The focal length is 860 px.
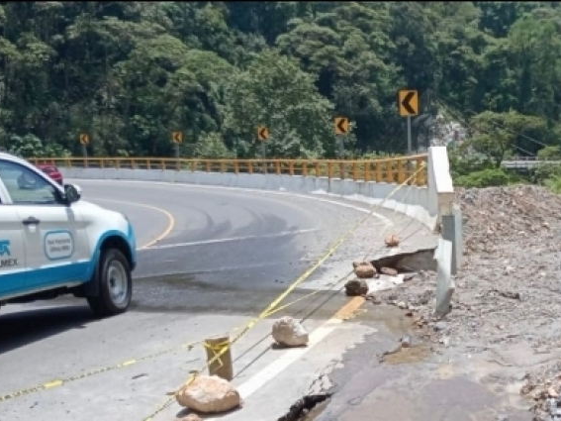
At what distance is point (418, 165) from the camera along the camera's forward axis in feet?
57.1

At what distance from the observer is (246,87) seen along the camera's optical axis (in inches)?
2386

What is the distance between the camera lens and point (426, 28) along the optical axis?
7867 cm

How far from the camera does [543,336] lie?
22.4ft

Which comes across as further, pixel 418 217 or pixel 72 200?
pixel 418 217

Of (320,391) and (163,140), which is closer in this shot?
(320,391)

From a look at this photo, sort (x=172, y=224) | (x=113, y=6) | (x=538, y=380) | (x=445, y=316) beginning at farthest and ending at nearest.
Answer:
1. (x=113, y=6)
2. (x=172, y=224)
3. (x=445, y=316)
4. (x=538, y=380)

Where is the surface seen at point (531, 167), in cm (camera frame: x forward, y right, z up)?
(4020, 1191, 202)

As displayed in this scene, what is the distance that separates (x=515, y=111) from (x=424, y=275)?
4769 cm

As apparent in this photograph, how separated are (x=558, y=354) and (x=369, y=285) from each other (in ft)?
12.6

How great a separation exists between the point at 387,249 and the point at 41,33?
68.9 m

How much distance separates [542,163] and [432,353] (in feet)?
110

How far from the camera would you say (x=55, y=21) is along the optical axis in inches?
3014

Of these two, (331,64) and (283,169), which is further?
(331,64)

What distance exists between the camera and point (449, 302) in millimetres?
7985

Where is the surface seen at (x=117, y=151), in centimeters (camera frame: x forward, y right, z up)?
(6820, -1292, 470)

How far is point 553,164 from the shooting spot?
36.5 metres

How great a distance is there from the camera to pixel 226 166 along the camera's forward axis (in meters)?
49.4

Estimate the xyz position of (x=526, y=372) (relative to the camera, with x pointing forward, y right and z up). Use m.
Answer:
(6.04, 1.75, -1.16)

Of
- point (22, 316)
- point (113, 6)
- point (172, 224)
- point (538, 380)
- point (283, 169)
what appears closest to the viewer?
point (538, 380)

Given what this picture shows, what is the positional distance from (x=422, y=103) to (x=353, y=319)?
59775mm

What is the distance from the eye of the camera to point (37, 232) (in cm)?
831

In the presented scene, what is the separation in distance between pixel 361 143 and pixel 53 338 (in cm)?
5760
